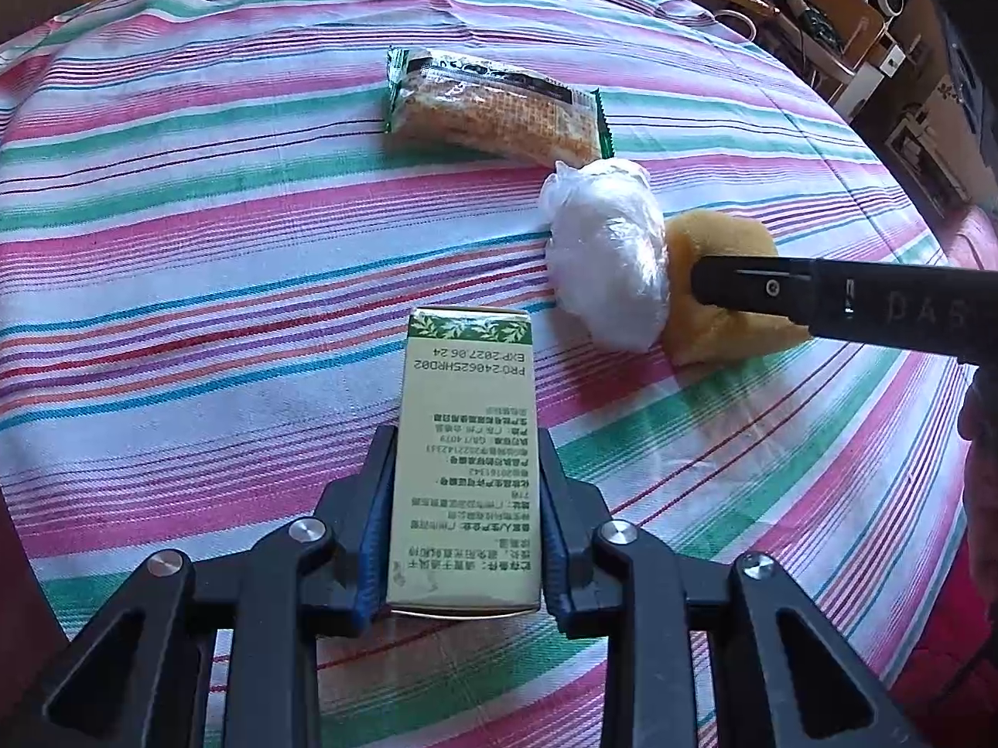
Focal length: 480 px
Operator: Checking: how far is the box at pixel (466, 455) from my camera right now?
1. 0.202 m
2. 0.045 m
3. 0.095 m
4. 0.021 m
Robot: 3
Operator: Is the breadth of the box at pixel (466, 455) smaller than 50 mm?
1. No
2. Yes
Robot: 2
